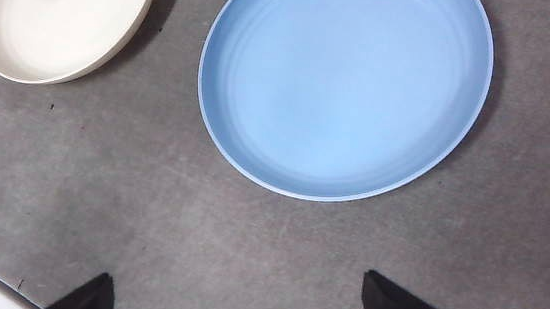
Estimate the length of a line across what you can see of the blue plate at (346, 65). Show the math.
Real size ~ 19.9 cm
Edge pixels: (199, 70), (491, 70)
Size in pixels = 491 - 199 = 292 px
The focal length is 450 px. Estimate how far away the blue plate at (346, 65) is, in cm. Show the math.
Distance = focal length * real size / size in pixels = 450 * 19.9 / 292 = 30.7 cm
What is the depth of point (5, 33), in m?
0.44
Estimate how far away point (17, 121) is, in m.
0.42
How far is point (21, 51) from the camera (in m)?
0.43
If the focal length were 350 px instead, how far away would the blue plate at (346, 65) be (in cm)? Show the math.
Distance = focal length * real size / size in pixels = 350 * 19.9 / 292 = 23.9 cm
